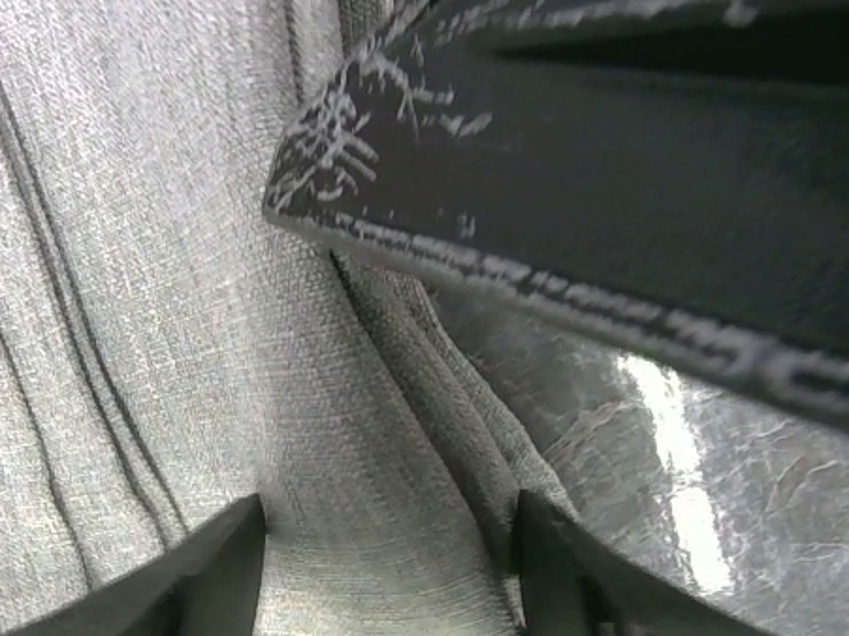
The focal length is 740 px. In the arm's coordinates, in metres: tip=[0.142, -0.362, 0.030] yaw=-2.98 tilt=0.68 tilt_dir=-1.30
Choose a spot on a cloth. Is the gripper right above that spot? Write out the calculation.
Cloth: pixel (57, 345)
Spot straight below the gripper: (388, 517)
Error right in the image ~ -0.076 m
Error up in the image ~ 0.033 m
Image right, in the arm's axes = (cos(yaw), sin(yaw)) = (cos(-2.98), sin(-2.98)) = (-0.987, -0.161)
Image up, in the arm's axes = (-sin(yaw), cos(yaw)) = (0.161, -0.987)
Move = error right * image right + error up * image up = -0.076 * (-0.987, -0.161) + 0.033 * (0.161, -0.987) = (0.080, -0.020) m
Goal = tip + move = (0.142, -0.362) + (0.080, -0.020) = (0.222, -0.382) m
Distance to move = sqrt(0.080**2 + (-0.020)**2) = 0.082 m
Lined up (within 0.02 m)? 0.082 >= 0.02, so no
